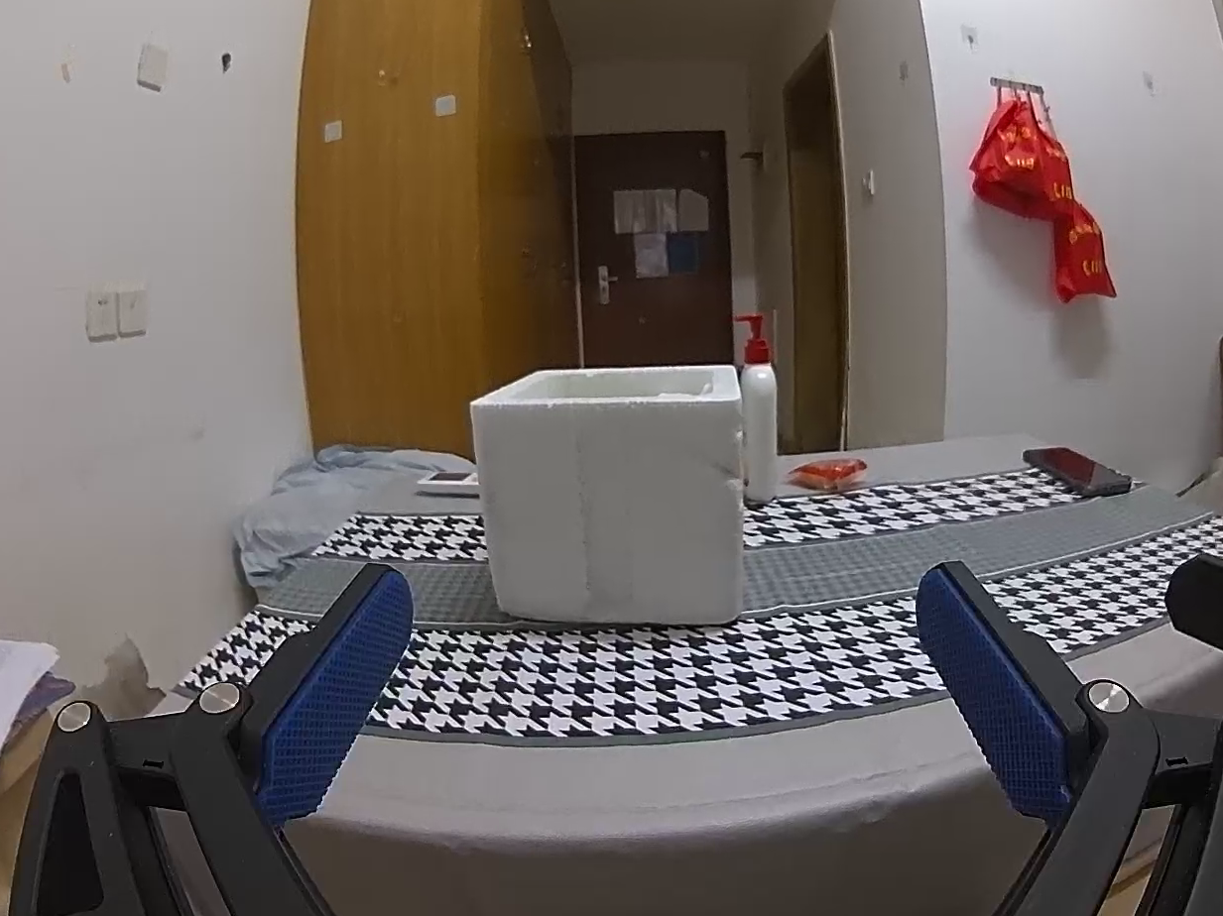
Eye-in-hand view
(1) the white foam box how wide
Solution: roughly 17.4 centimeters
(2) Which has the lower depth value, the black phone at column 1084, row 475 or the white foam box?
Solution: the white foam box
